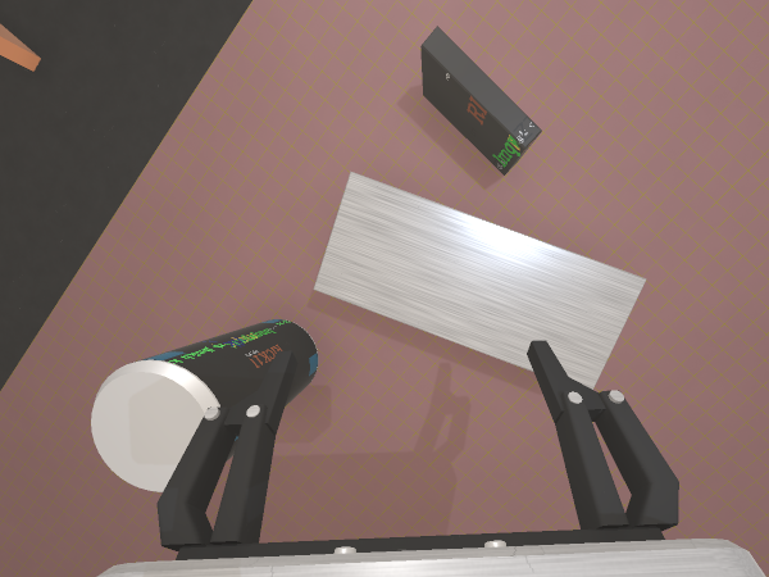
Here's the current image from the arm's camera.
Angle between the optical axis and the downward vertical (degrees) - 10°
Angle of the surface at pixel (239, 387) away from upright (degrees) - 0°
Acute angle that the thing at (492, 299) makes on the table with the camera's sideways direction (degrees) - 20°
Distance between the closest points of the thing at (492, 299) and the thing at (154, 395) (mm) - 46 millimeters
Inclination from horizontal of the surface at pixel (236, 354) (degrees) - 90°
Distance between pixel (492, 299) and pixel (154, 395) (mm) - 179 millimeters
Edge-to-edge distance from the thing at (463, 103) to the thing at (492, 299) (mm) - 46 millimeters
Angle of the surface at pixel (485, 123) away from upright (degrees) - 0°
